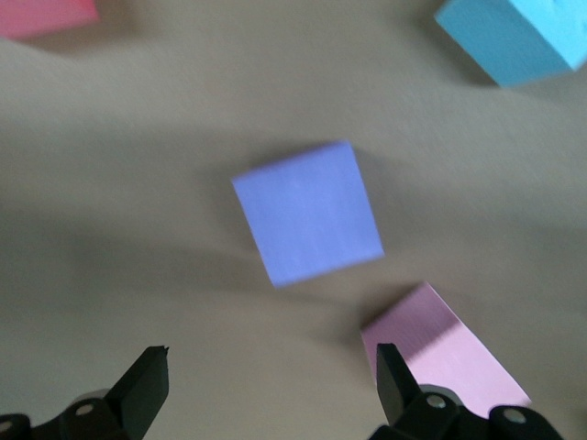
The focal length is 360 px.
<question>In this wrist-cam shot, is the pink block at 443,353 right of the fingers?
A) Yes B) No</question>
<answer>A</answer>
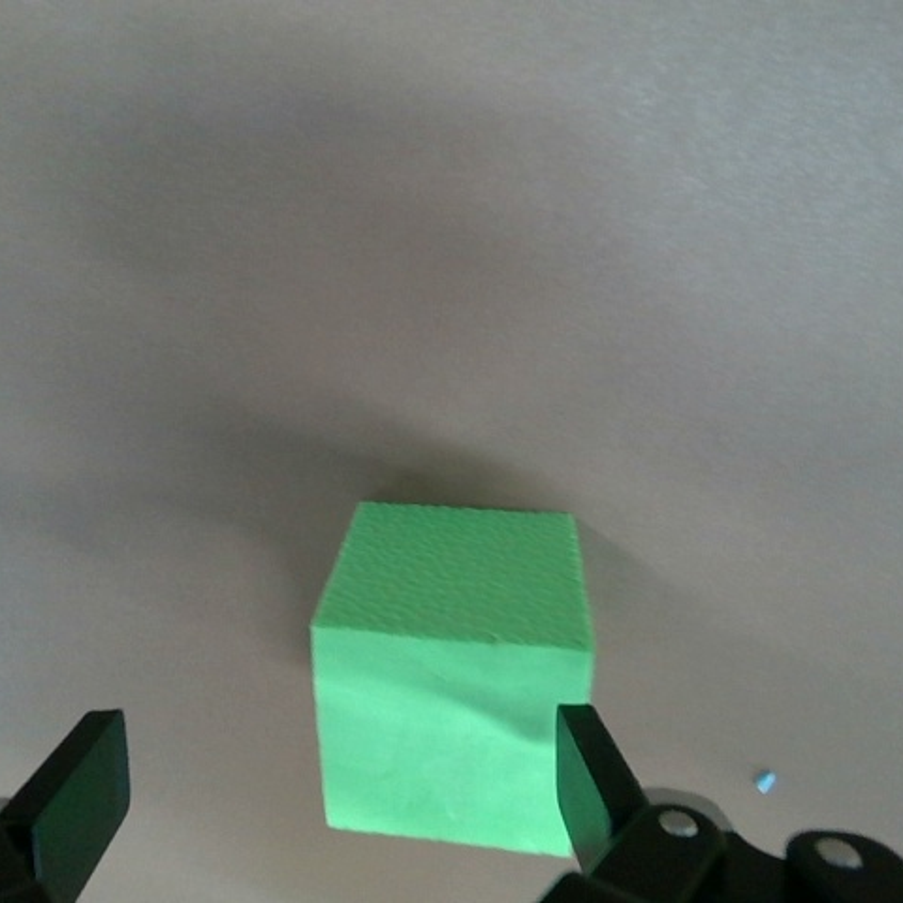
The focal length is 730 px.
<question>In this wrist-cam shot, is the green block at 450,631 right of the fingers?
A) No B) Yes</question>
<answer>B</answer>
